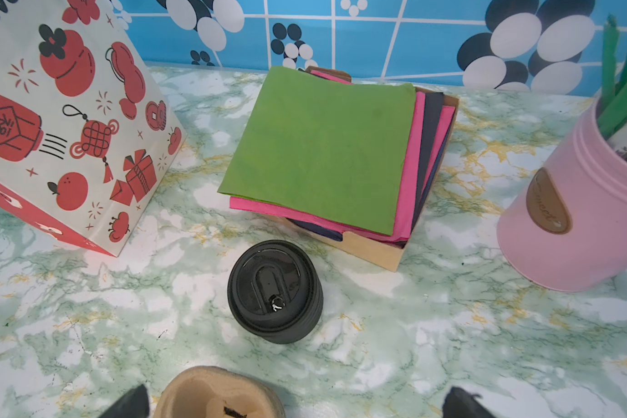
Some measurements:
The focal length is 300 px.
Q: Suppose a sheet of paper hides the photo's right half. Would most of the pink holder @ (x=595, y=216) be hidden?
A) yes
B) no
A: A)
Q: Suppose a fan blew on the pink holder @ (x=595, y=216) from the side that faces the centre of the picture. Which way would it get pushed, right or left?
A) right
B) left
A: A)
